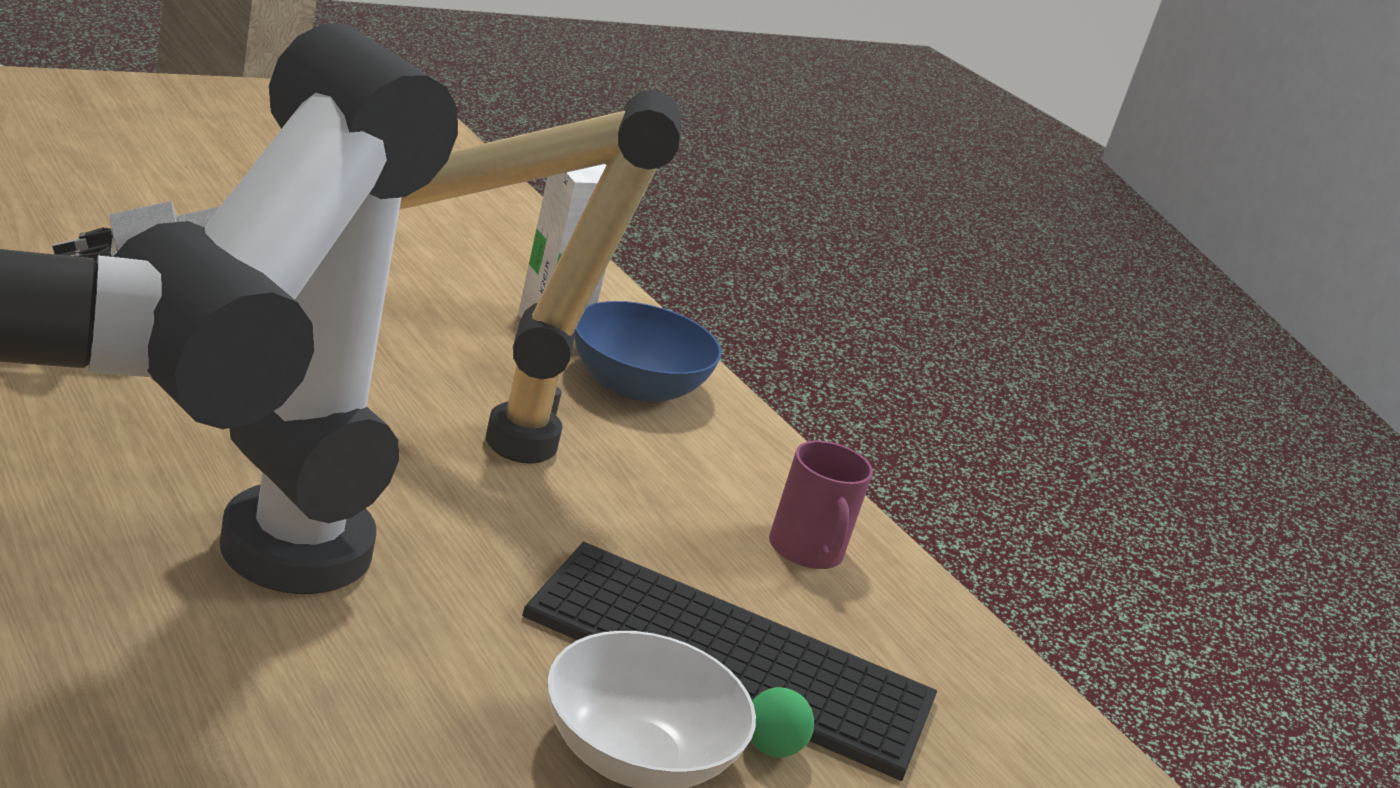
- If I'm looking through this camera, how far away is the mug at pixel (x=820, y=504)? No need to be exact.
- Approx. 1.6 m.
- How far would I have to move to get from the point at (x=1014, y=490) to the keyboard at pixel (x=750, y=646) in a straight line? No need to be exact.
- Approx. 2.5 m.
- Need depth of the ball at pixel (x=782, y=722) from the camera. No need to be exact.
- Approx. 1.3 m.
